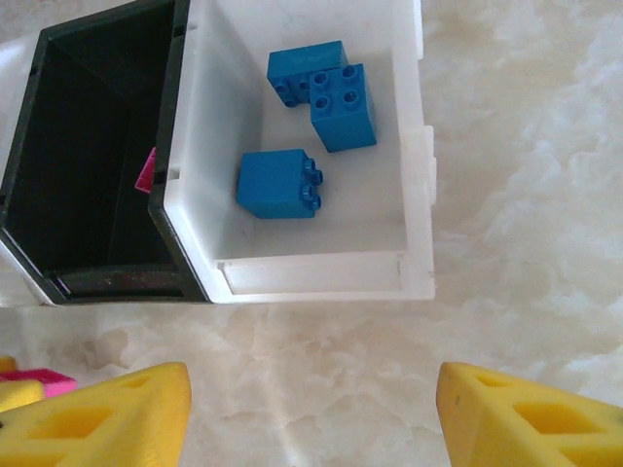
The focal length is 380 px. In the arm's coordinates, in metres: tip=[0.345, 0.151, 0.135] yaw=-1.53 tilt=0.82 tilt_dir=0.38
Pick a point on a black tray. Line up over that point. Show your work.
Black tray: at (89, 146)
Where the gripper would land: (391, 369)
Offset right in the picture ≈ -0.203 m
Offset up in the picture ≈ 0.154 m
Picture right, in the arm's axes = (cos(yaw), sin(yaw)) = (cos(-1.53), sin(-1.53)) = (0.041, -0.999)
Picture up, in the arm's axes = (-sin(yaw), cos(yaw)) = (0.999, 0.041)
Move = offset right × picture right + offset up × picture up = -0.203 × (0.041, -0.999) + 0.154 × (0.999, 0.041) = (0.146, 0.209) m
Target = tip + move = (0.345, 0.151) + (0.146, 0.209) = (0.491, 0.360) m
Length of the move = √(0.146² + 0.209²) = 0.255 m
Lined up before moving (within 0.02 m)? 0.255 ≥ 0.02, so no
